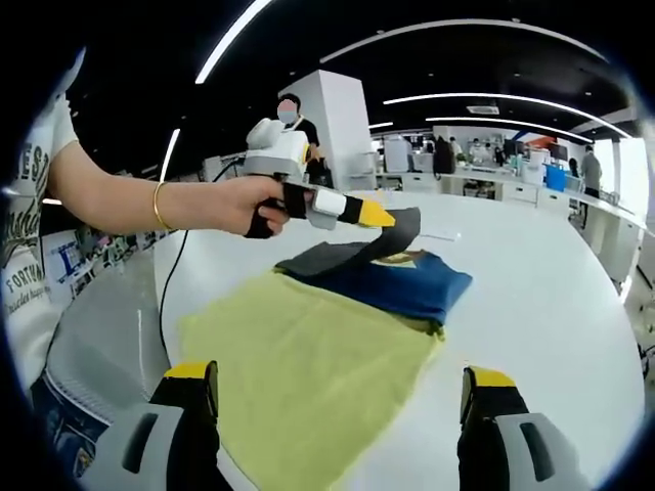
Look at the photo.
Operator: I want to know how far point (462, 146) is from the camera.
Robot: about 470.5 cm
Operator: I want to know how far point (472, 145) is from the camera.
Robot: about 417.5 cm
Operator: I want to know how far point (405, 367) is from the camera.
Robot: about 19.5 cm
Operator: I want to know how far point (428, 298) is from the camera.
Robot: about 27.5 cm
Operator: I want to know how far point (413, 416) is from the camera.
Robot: about 14.6 cm
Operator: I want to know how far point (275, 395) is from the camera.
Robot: about 18.5 cm
